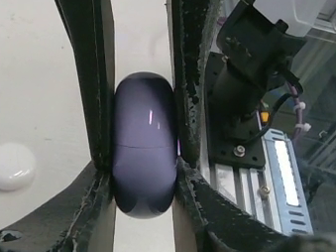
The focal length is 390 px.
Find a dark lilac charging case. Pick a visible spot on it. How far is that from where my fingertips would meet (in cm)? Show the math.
Where the fingertips would meet: at (144, 164), depth ≈ 14.9 cm
Dark lilac charging case: at (144, 137), depth ≈ 11.3 cm
Ahead = object depth − fingertip depth = 11.3 − 14.9 = -3.6 cm
Right of the fingertips ≈ 0.0 cm
Down from the fingertips ≈ -1.2 cm
Total distance = √(ahead² + right² + down²) = √((-3.6)² + 0.0² + (-1.2)²) = 3.8 cm
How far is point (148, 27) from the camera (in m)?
0.600
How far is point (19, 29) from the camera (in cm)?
52.6
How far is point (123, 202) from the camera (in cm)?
11.9
